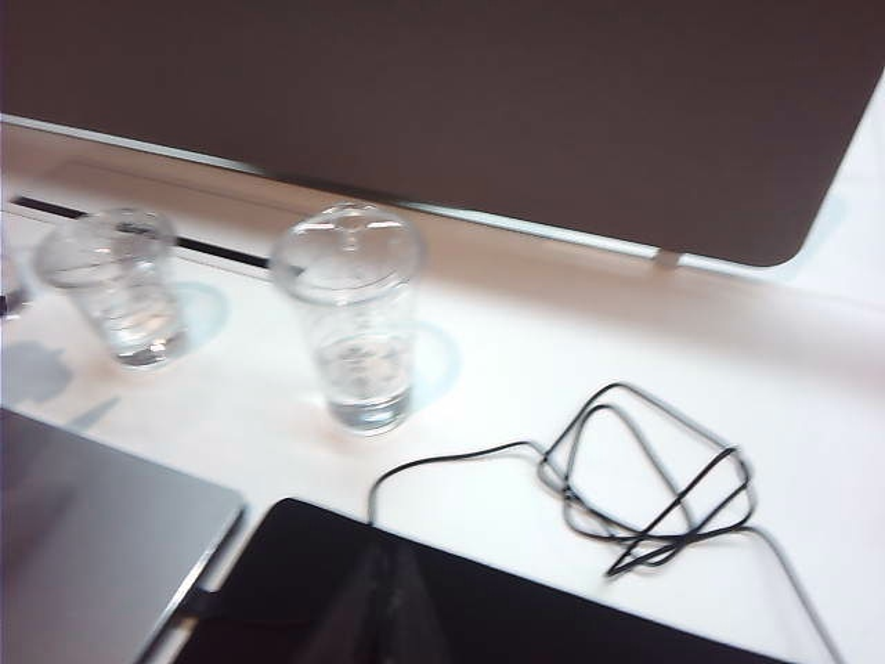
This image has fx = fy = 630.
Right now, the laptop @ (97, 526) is 37.3cm from the gripper tips.
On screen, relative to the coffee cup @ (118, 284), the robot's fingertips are lower.
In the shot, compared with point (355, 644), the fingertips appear higher.
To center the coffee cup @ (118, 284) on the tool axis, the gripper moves 23.4cm left and 12.5cm down.
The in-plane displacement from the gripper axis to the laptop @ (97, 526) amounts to 21.4cm left and 22.7cm down.
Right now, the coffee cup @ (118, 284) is 42.5cm from the gripper tips.
